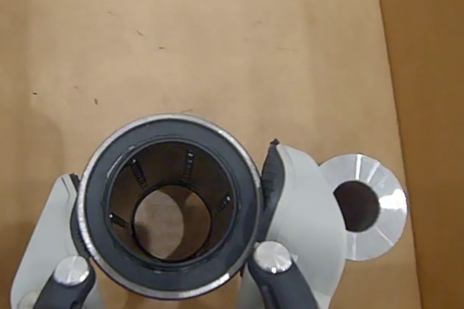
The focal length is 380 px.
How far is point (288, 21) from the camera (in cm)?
19.2
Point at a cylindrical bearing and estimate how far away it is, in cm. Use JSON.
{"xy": [168, 200], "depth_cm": 17.6}
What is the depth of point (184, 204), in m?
0.176
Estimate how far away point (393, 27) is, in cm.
19.0
